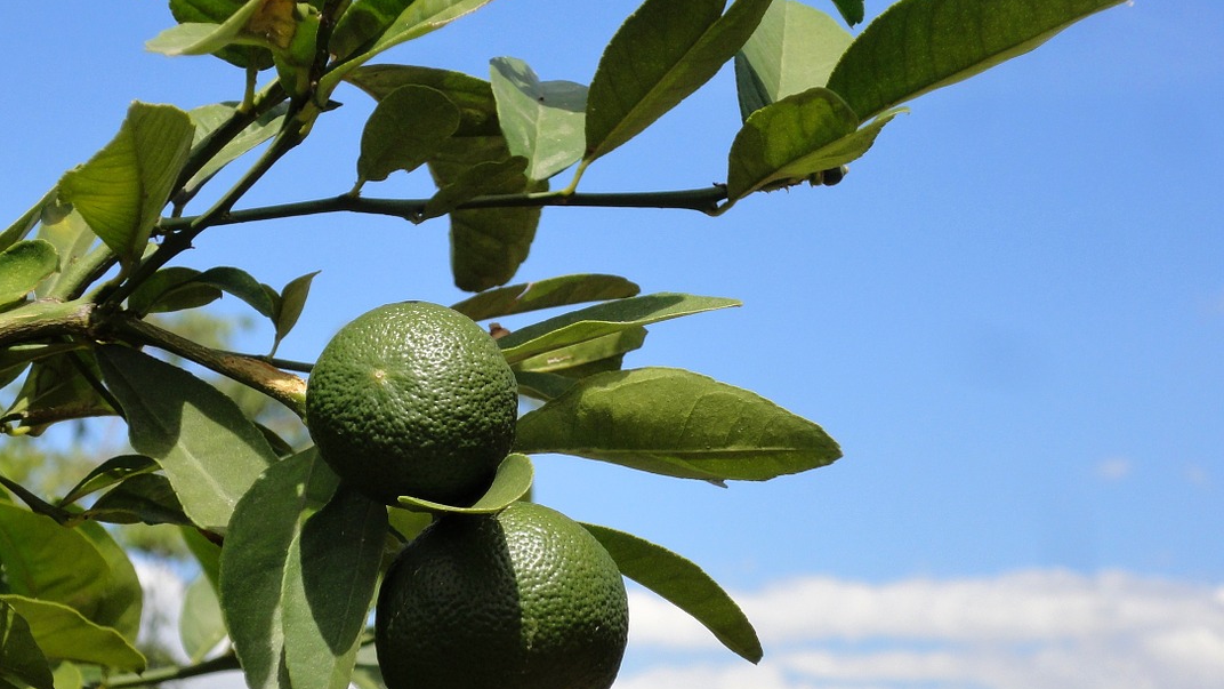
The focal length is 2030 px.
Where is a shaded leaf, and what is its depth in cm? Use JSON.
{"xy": [676, 427], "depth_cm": 46.8}
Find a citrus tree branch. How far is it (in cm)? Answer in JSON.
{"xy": [483, 200], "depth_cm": 53.1}
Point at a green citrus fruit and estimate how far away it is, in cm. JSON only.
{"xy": [499, 626], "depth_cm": 45.8}
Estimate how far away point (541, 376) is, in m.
0.52
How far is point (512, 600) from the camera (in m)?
0.46
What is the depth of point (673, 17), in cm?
48.6
